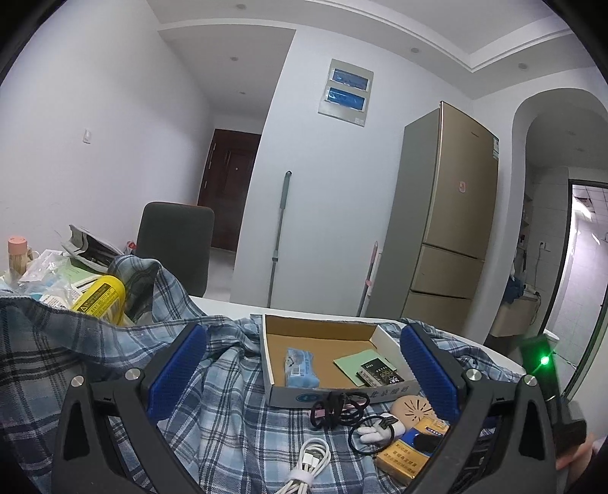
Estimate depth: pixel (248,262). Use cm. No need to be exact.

~148 centimeters

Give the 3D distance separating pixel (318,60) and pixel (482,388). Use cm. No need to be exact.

~188 centimeters

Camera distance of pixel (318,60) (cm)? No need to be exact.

~124 centimeters

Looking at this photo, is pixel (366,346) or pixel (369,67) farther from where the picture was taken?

pixel (369,67)

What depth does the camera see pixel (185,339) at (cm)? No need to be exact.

~9 centimeters

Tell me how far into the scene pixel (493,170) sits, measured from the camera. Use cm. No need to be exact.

~101 centimeters

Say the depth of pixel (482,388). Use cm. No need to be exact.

~5 centimeters

